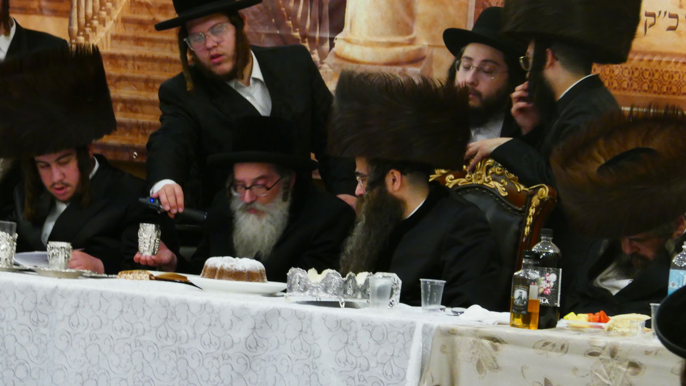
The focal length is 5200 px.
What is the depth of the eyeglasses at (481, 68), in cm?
1565.0
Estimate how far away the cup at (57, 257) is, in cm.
1600.0
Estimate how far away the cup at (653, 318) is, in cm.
1460.0
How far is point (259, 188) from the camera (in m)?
16.032
